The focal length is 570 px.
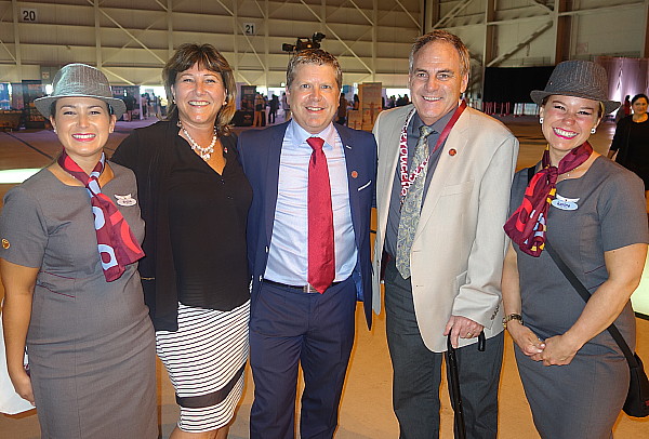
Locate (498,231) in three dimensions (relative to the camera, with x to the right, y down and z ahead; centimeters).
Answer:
(66, 5, 217)

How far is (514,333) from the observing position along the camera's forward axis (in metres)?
2.11

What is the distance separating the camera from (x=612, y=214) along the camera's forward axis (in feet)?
5.92

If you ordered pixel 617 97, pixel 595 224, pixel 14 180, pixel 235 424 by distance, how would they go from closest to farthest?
pixel 595 224
pixel 235 424
pixel 14 180
pixel 617 97

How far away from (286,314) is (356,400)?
1186 millimetres

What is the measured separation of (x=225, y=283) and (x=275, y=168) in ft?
1.66

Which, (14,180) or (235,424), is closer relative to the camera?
(235,424)

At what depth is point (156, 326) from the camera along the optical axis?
84.6 inches

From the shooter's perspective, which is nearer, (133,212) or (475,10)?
(133,212)

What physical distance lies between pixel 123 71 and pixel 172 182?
2342 centimetres

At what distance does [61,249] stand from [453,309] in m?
1.45

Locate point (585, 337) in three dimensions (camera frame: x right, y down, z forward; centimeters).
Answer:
(86, 39, 189)

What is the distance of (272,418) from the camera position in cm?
246

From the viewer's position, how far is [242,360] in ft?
7.95

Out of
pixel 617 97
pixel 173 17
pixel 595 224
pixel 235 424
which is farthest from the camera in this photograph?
pixel 173 17

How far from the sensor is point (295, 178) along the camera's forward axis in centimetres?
233

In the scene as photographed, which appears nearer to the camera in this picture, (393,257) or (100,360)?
(100,360)

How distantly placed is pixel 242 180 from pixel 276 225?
23 cm

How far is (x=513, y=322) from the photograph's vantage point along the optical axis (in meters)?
2.13

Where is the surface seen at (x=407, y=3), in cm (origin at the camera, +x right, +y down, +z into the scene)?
(407, -1061, 2811)

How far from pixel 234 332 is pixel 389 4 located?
2771 cm

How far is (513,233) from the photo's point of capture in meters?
2.03

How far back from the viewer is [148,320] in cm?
206
